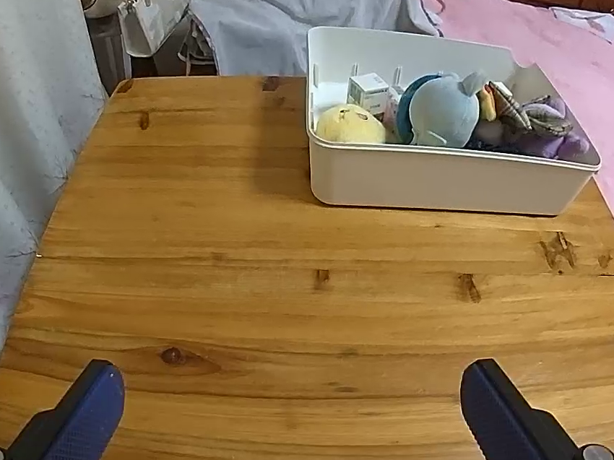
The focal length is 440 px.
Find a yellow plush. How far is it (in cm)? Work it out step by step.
Location: (344, 123)
Edge pixels: (316, 122), (383, 125)
Size in the image = √((383 − 316)² + (125 − 122)²) = 67 px
True size ≈ 7.0 cm
Distance = focal length × true size / size in the image = 440 × 7.0 / 67 = 46.0 cm
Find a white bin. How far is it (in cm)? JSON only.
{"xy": [348, 175], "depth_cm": 40.0}
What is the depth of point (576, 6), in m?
1.14
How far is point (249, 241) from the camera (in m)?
0.42
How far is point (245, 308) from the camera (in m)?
0.37
